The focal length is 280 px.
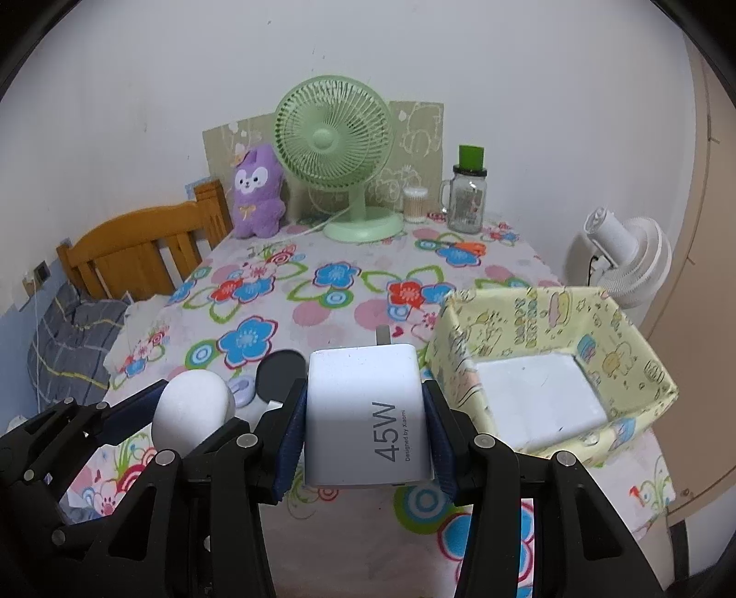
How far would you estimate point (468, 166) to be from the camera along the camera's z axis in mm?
476

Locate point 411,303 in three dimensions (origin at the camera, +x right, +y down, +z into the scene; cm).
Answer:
(6.3, -1.6, 38.2)

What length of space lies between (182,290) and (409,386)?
1.671ft

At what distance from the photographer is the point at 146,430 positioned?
23.1cm

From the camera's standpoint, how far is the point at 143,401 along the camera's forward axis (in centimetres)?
11.0

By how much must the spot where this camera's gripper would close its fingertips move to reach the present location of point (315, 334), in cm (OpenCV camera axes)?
(-6.2, -1.3, 21.7)

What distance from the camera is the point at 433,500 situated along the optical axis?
186 mm

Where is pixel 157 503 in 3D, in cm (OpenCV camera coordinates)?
(-5.2, 4.7, 4.4)

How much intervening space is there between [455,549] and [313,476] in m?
0.159

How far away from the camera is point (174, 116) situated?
477 mm

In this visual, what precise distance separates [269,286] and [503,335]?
1.148 feet

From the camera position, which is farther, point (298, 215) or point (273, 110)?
point (298, 215)

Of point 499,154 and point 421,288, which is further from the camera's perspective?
point 499,154

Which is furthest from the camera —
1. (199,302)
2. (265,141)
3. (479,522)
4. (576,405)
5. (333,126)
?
(265,141)

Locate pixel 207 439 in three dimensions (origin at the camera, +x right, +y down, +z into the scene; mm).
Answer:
(-64, 51, 94)

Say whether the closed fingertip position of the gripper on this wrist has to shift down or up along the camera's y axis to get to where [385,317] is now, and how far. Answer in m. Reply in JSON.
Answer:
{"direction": "up", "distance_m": 0.033}

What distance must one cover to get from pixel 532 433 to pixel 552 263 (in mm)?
729

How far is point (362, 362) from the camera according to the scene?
11.2 cm

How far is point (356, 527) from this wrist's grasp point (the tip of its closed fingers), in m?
0.134

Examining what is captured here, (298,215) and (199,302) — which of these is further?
(298,215)

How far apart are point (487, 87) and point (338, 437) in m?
0.734

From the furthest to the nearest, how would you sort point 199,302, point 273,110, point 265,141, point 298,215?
point 298,215 → point 265,141 → point 273,110 → point 199,302

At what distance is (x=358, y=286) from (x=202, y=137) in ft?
1.944

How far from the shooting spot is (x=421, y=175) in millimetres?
614

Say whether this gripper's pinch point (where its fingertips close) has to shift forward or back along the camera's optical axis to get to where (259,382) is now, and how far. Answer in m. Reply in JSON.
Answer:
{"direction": "forward", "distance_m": 0.144}

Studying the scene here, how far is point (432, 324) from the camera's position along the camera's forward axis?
0.347 m

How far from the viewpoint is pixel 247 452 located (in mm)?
70
